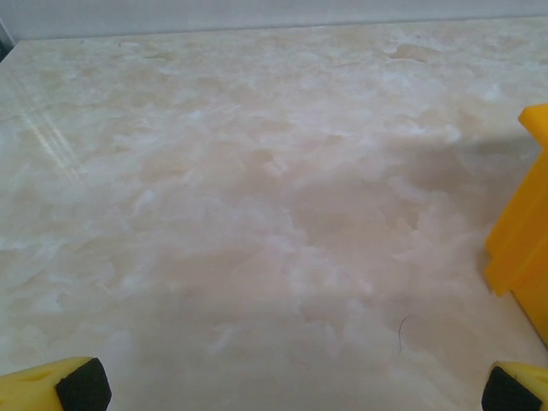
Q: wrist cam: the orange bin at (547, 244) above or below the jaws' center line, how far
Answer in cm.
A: 0.5 cm up
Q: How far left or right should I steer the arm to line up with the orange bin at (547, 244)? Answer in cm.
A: 9.9 cm right
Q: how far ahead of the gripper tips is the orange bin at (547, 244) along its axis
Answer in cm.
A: 6.4 cm
